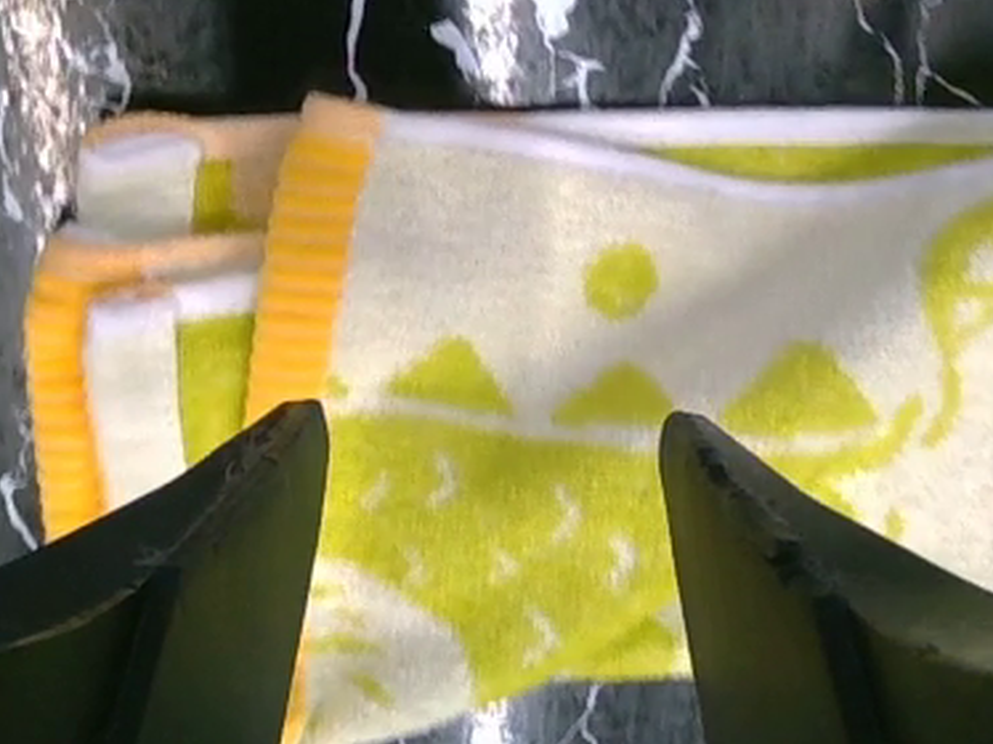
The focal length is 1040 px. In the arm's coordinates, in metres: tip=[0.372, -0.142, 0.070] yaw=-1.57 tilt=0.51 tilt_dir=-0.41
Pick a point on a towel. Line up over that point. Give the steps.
Towel: pixel (989, 352)
Going straight down, the gripper lands at: (441, 310)
Error right in the image ≈ 0.115 m
Error up in the image ≈ -0.017 m
Image right, in the arm's axes = (cos(yaw), sin(yaw)) = (cos(-1.57), sin(-1.57)) = (0.001, -1.000)
Image up, in the arm's axes = (-sin(yaw), cos(yaw)) = (1.000, 0.001)
Move = error right × image right + error up × image up = 0.115 × (0.001, -1.000) + (-0.017) × (1.000, 0.001) = (-0.017, -0.115) m
Target = tip + move = (0.372, -0.142) + (-0.017, -0.115) = (0.355, -0.257) m
Distance to move = √((-0.017)² + (-0.115)²) = 0.116 m
Lined up to begin with (within 0.02 m)? 0.116 ≥ 0.02, so no
